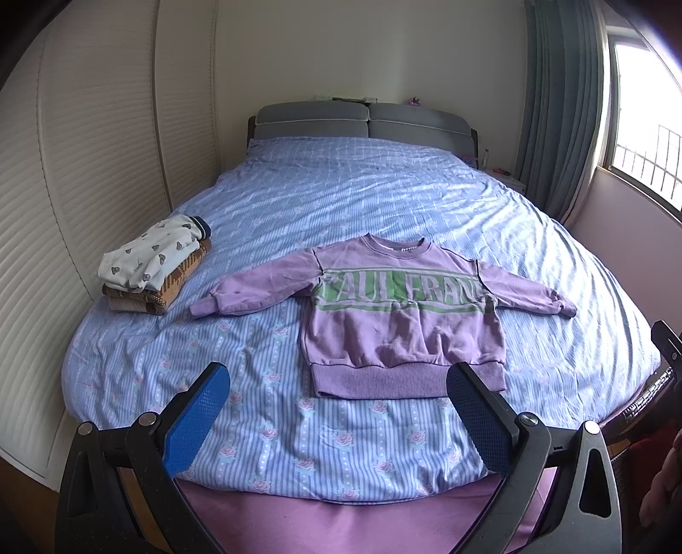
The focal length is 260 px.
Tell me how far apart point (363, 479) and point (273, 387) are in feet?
0.586

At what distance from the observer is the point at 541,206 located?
1.699 metres

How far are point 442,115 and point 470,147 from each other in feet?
1.152

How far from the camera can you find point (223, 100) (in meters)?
1.757

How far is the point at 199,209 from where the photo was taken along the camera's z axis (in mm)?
836

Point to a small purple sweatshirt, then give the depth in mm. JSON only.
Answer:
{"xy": [405, 315], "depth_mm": 443}

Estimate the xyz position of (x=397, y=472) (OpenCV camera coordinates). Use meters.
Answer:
(0.077, 0.233, 0.269)

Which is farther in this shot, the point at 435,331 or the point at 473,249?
the point at 473,249

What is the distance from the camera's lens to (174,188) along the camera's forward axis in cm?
150.6

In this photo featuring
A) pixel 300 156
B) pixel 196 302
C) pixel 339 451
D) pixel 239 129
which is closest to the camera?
pixel 339 451

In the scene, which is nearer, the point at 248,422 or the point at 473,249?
the point at 248,422

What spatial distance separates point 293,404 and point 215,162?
2.445 meters

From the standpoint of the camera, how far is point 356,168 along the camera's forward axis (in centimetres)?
122.2

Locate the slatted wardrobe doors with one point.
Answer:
(85, 171)

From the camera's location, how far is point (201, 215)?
791mm

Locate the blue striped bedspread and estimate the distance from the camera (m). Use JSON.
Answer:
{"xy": [367, 196], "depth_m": 0.867}

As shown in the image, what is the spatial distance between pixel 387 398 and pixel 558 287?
0.576 meters

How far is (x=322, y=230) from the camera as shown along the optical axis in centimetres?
66.3

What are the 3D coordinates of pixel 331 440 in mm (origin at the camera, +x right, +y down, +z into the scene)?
(-8, 198, 305)

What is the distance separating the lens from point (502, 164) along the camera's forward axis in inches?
79.59

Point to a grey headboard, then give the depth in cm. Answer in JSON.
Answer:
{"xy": [362, 122], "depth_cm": 172.5}
